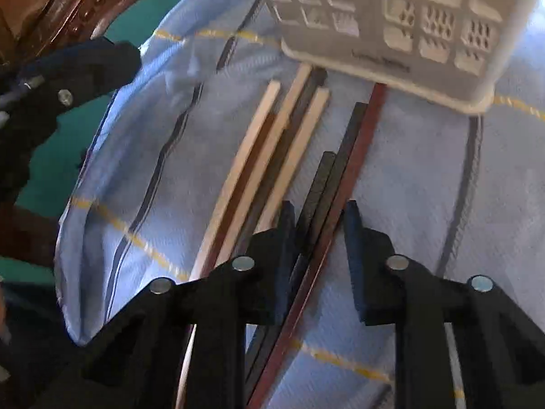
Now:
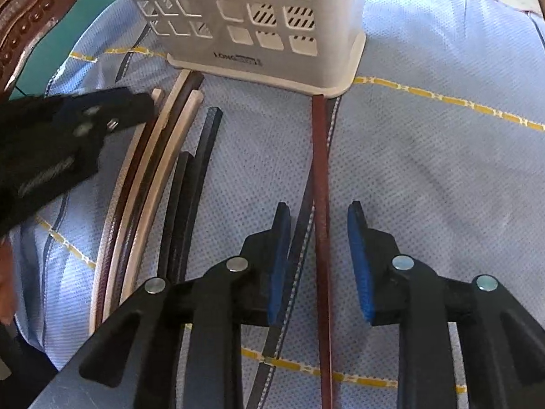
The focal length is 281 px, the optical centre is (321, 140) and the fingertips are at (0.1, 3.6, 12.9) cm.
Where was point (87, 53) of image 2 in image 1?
[176, 33]
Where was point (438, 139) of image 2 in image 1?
out of view
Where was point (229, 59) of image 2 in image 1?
[370, 60]
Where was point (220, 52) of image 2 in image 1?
[362, 52]
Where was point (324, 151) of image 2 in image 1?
[472, 171]
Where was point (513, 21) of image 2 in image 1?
out of view
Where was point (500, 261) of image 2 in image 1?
out of view
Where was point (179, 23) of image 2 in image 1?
[316, 12]
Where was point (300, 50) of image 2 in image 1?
[464, 66]
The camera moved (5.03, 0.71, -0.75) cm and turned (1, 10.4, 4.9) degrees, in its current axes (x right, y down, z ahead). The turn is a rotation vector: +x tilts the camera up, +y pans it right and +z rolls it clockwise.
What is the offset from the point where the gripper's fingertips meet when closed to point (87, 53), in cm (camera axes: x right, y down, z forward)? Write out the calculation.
In image 1: (176, 33)
Lens distortion: too large to triangulate
Depth by eye ≈ 17.2 cm
Right of the camera ≈ -20.5 cm
Down from the camera ≈ -7.6 cm
From the fingertips = (right, down, depth) − fingertips = (-20.5, -7.6, 17.2) − (0.1, 3.6, 12.9) = (-20.6, -11.2, 4.3) cm
Between the fingers? no
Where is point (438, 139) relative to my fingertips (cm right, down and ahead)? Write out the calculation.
In image 1: out of view, so can't triangulate
Depth by eye ≈ 14.0 cm
Right of the camera ≈ 6.2 cm
Down from the camera ≈ -0.1 cm
From the fingertips = (right, down, depth) − fingertips = (6.2, -0.1, 14.0) − (0.1, 3.6, 12.9) = (6.1, -3.7, 1.1) cm
Between the fingers? no
